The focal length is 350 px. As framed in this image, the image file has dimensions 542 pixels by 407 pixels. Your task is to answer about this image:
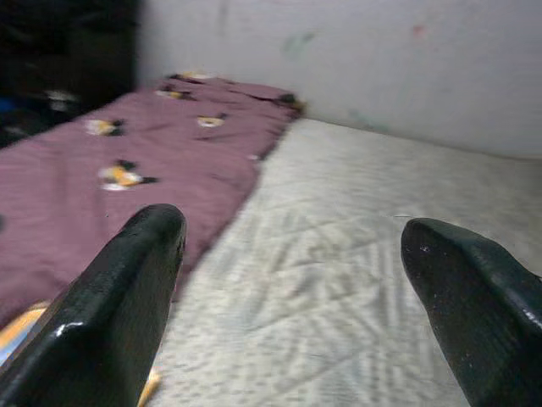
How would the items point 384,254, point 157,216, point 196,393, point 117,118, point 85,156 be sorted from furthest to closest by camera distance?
1. point 117,118
2. point 85,156
3. point 384,254
4. point 196,393
5. point 157,216

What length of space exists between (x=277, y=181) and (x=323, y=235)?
0.235m

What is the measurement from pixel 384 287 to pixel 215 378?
33.4 centimetres

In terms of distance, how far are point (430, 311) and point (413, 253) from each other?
16 millimetres

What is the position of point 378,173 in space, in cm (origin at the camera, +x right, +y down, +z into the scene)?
(32.3, -9.0, 104.0)

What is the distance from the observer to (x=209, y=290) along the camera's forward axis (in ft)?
1.828

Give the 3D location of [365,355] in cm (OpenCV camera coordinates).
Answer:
(13.2, 21.7, 48.8)

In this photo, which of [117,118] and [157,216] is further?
[117,118]

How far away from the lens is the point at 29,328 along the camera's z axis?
1.359 ft

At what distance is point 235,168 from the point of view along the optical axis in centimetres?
88.8

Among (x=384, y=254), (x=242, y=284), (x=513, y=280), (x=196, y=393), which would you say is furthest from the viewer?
(x=384, y=254)

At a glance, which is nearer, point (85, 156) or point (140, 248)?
point (140, 248)

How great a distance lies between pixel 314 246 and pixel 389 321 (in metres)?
0.205

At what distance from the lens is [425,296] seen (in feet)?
0.296

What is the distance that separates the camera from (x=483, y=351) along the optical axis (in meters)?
0.067

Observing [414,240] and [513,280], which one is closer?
[513,280]

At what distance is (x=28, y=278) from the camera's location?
463mm

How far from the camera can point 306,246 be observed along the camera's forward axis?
689 millimetres

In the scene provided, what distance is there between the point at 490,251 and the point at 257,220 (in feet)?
2.222

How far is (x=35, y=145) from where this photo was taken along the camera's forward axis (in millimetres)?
890

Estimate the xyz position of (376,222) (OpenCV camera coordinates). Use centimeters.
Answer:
(24.2, 4.5, 80.0)

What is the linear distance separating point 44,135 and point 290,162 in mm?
688

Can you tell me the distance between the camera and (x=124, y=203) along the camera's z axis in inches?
27.64
